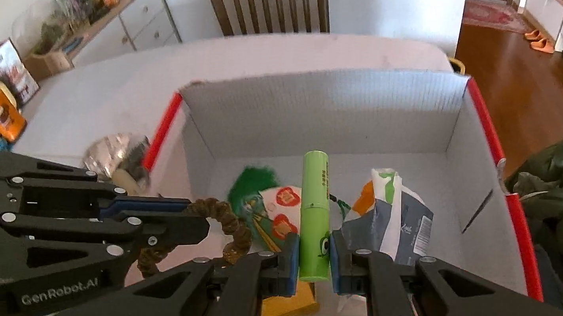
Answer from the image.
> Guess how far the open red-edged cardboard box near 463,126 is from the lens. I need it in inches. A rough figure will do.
about 10 in
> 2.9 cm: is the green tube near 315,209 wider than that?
nope
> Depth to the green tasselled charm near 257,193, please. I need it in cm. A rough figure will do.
about 27 cm
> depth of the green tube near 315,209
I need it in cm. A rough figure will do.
about 16 cm
